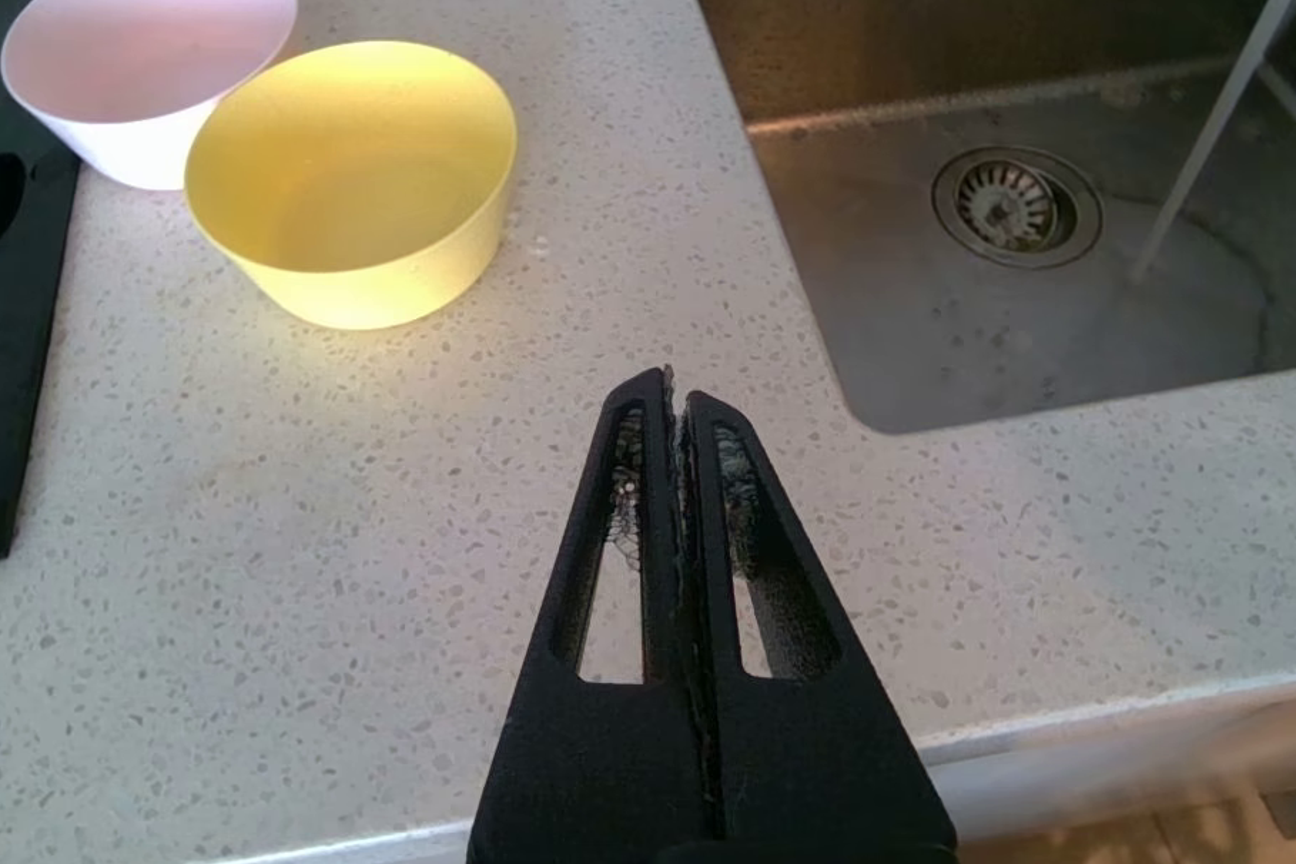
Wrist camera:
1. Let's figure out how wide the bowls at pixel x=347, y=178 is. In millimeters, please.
117
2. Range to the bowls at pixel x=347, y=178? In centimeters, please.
38.6
